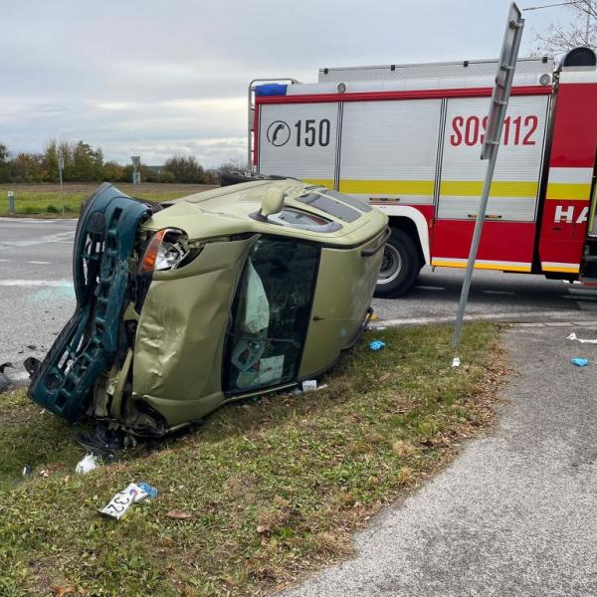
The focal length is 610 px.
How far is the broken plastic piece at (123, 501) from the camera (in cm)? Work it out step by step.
Opposite edges: (103, 515), (149, 485)
Actual size ~ 26.6 cm
Size in the image = sqrt((149 - 103)**2 + (515 - 485)**2) = 55 px
Depth = focal length * actual size / size in the image = 610 * 26.6 / 55 = 295.0 cm
